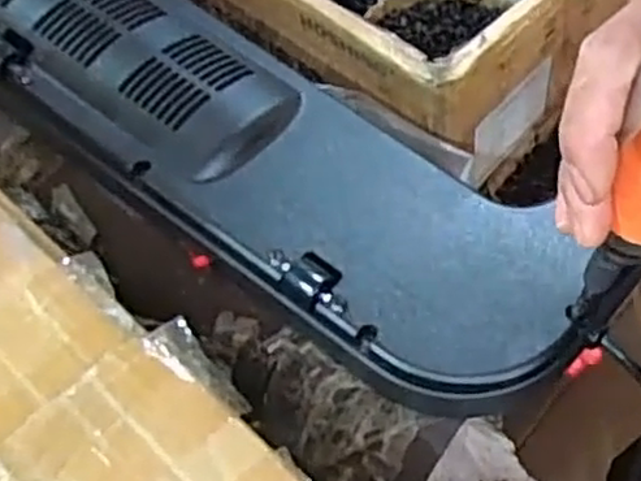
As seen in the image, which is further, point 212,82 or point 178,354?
point 212,82

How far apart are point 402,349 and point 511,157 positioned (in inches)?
13.83

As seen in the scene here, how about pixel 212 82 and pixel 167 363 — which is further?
pixel 212 82

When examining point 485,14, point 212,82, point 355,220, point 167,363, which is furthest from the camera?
point 485,14

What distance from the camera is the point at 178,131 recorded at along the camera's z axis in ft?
1.70

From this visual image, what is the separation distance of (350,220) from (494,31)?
0.22 meters

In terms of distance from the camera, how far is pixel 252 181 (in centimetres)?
49.9

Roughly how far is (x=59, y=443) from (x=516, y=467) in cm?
24.7

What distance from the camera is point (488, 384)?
430mm

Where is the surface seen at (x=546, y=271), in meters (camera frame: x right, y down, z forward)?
(0.119, 0.016, 0.456)

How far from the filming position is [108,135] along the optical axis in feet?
1.73

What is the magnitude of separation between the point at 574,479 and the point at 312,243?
910 mm

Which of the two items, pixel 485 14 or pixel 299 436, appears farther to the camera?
pixel 485 14

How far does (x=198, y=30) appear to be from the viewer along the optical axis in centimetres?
56.5

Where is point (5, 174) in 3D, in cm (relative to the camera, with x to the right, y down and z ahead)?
(-18.1, -3.6, 57.7)

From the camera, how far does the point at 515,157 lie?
2.457 ft

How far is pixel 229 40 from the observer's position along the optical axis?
561 mm

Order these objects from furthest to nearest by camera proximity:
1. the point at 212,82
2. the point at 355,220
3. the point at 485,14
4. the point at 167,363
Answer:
1. the point at 485,14
2. the point at 212,82
3. the point at 355,220
4. the point at 167,363

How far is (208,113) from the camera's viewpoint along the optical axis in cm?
52.2

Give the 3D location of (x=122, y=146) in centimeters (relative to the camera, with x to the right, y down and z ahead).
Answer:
(-10.5, -5.0, 52.4)

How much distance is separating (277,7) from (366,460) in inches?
14.32

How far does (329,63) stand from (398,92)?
0.238ft

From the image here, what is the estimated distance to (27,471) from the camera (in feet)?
1.26
